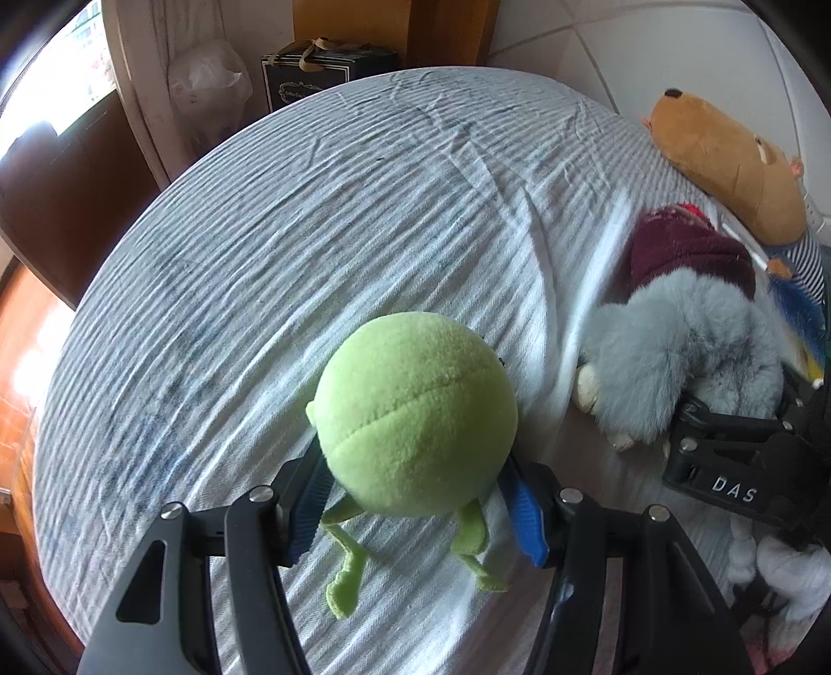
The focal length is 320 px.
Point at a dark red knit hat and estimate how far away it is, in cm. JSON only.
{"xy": [673, 238], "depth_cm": 13.0}
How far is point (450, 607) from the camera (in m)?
0.10
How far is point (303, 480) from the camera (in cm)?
8.0
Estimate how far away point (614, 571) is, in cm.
10.3
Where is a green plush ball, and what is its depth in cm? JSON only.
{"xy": [411, 411], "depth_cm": 7.9}
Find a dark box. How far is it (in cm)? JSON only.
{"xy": [286, 90], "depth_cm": 45.1}
